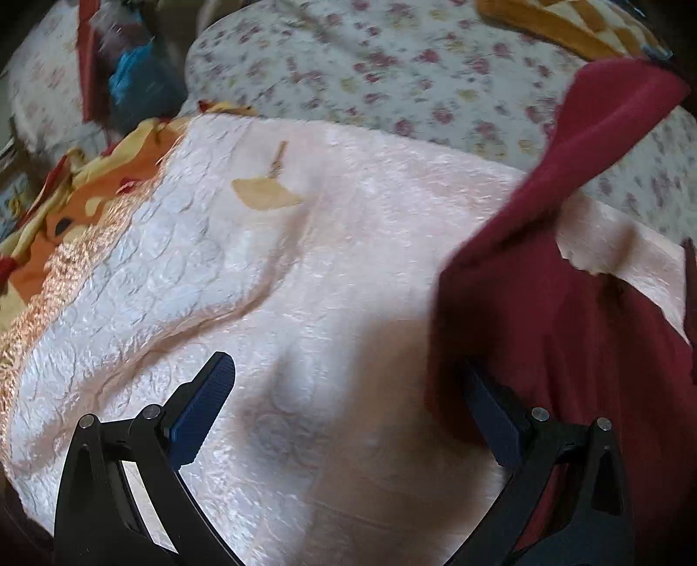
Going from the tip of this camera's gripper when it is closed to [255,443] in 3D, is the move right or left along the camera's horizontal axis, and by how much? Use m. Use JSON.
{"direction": "left", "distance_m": 0.053}

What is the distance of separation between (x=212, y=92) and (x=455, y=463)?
654 millimetres

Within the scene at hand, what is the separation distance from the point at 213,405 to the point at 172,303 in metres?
0.109

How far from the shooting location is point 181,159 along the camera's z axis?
224mm

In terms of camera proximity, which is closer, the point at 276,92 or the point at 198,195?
the point at 198,195

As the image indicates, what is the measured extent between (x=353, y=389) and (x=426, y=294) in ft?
0.323

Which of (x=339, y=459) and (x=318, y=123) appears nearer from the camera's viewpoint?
(x=339, y=459)

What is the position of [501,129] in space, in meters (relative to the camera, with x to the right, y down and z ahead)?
(0.206, -0.205, 0.265)

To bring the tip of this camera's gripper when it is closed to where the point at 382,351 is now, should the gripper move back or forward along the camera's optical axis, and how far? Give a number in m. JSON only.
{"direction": "forward", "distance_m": 0.047}

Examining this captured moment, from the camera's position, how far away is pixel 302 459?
0.414 ft

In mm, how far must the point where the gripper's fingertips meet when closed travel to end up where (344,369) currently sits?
45

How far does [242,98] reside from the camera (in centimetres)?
36.5

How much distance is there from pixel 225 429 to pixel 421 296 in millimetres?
174

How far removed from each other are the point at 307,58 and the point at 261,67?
9.0 cm

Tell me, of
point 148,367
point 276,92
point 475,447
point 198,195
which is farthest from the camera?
point 276,92

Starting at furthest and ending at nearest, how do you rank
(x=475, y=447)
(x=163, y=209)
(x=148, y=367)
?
(x=163, y=209) → (x=148, y=367) → (x=475, y=447)

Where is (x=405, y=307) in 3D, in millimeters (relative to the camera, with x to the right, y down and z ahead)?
(47, 17, 204)

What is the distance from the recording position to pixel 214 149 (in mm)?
236

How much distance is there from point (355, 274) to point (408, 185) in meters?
0.131

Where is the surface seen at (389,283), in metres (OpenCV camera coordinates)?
(0.038, -0.001, 0.227)

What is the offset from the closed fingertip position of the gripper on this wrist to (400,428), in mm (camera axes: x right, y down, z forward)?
(32, 47, 5)

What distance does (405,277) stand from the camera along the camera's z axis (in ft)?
0.750

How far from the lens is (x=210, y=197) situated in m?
0.229

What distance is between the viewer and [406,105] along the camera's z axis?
298 millimetres

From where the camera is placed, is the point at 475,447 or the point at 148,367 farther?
the point at 148,367

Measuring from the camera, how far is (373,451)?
0.126 meters

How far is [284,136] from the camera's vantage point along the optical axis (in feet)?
0.915
